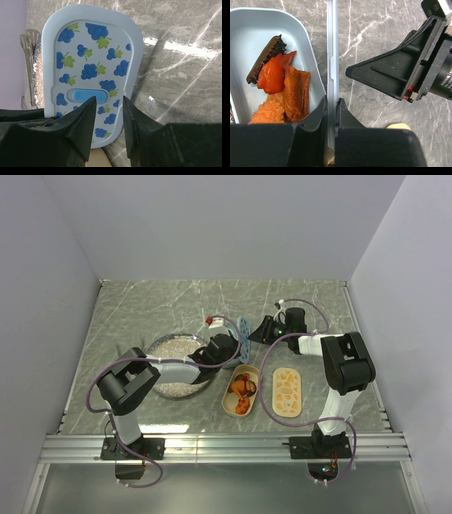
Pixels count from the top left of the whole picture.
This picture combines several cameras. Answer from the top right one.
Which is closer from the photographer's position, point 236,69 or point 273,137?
point 273,137

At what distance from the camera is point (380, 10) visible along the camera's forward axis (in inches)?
14.01

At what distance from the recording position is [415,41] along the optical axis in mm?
160

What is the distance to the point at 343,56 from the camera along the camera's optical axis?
0.869 feet

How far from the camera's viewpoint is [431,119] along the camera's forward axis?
1.250 feet

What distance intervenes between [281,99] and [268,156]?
5.90 inches

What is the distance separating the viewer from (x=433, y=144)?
363 mm

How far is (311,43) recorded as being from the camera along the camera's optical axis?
9.31 inches

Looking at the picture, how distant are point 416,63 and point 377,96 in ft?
0.48

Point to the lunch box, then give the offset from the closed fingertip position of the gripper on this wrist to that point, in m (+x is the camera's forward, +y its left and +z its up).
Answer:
(251,34), offset (0.032, 0.115, 0.085)

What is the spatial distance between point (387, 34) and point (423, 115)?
23.8cm

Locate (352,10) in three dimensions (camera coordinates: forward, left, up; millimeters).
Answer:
(302, -26, 165)

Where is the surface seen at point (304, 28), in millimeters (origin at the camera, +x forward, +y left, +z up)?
(185, 49, 76)

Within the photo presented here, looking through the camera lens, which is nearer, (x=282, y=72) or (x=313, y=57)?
(x=282, y=72)

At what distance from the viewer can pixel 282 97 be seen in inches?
6.71

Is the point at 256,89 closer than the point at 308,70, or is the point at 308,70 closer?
the point at 256,89

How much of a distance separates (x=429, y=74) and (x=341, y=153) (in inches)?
6.42

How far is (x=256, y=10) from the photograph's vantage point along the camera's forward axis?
0.16m
